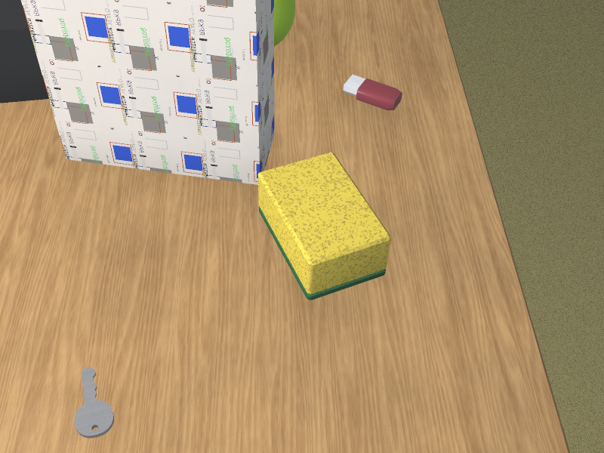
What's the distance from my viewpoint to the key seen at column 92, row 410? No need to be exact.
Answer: About 448mm
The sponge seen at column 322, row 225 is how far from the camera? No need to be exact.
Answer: About 502mm
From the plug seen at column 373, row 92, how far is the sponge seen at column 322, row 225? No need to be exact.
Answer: About 190mm
